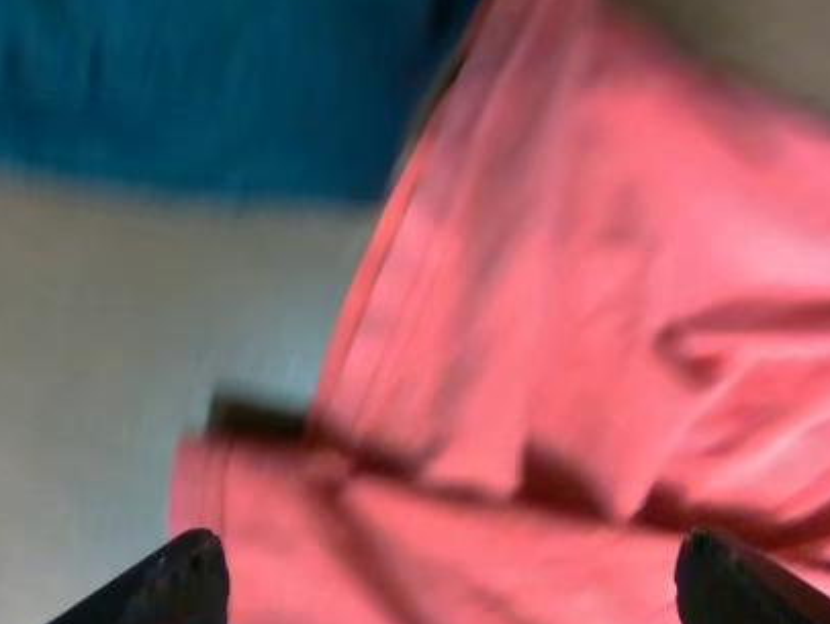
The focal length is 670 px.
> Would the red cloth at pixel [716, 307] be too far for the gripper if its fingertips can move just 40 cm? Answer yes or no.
no
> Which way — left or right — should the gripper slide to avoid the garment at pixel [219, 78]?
right
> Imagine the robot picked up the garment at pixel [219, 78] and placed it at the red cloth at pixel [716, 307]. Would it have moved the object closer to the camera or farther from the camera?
farther
